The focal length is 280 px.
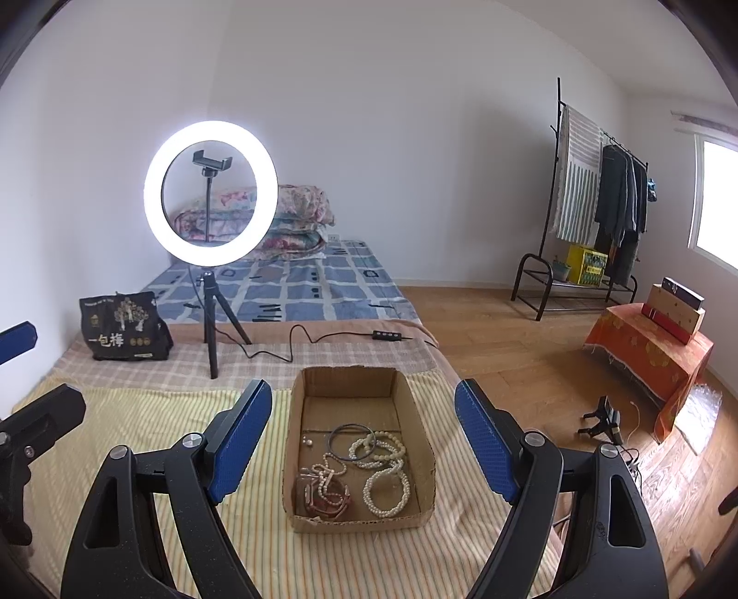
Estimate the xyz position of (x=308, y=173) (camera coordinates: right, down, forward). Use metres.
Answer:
(-0.321, -0.786, 1.533)

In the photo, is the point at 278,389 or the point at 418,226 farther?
the point at 418,226

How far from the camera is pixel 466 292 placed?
1.922 m

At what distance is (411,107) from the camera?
1423 millimetres

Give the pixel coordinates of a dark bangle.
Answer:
(352, 441)

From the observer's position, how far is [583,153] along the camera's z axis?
127.5cm

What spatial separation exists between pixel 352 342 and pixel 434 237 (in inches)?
54.65

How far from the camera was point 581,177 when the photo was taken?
1.342 metres

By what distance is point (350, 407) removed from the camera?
449mm

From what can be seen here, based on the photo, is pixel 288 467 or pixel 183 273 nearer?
pixel 288 467

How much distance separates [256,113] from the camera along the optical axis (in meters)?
1.307

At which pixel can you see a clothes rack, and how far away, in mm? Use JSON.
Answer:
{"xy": [595, 208], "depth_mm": 1454}

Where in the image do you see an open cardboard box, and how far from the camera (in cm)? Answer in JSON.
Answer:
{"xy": [406, 392], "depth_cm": 42.7}

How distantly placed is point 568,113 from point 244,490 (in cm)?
227.3

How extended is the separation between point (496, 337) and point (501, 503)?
1206 mm

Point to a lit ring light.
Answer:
[211, 194]

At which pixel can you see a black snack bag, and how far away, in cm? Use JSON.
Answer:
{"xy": [122, 330], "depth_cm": 45.5}

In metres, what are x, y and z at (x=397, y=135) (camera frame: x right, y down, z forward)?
(0.212, -1.047, 1.501)

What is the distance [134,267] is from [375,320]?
0.911 m

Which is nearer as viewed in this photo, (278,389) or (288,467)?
(288,467)

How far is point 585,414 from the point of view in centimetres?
81.0

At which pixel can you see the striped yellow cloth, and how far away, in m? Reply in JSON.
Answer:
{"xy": [138, 429], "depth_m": 0.327}

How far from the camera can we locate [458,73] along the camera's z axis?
1326mm
